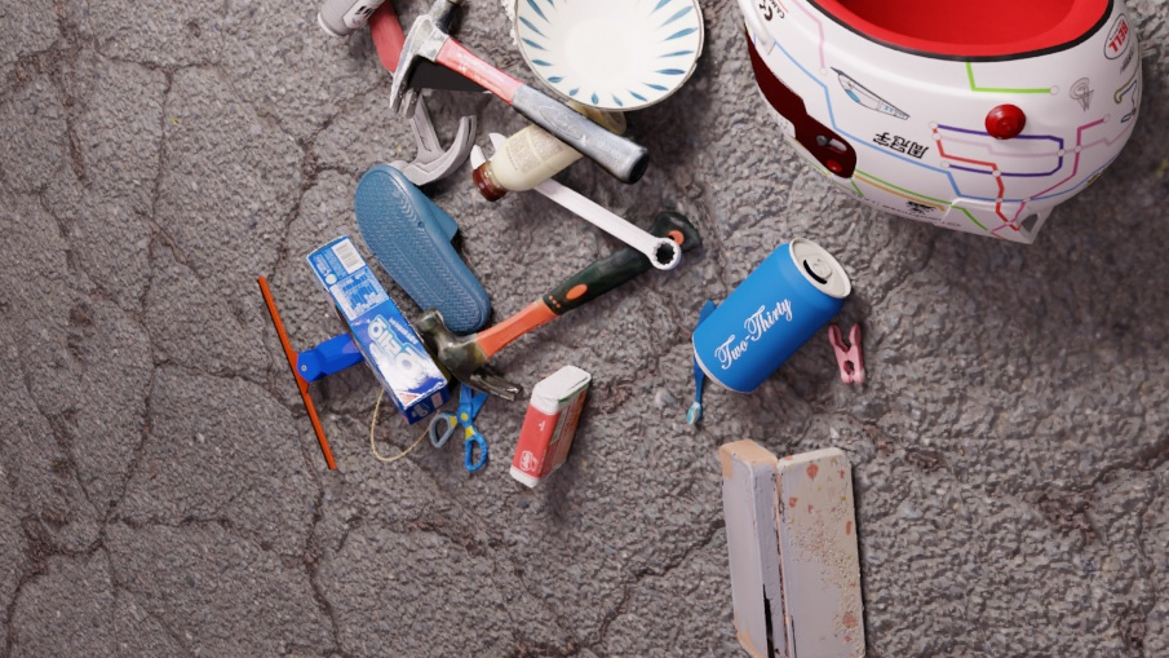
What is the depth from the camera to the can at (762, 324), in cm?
109.2
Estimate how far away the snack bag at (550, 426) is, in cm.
124.7
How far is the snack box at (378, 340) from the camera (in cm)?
132.5
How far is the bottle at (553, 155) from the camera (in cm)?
118.1
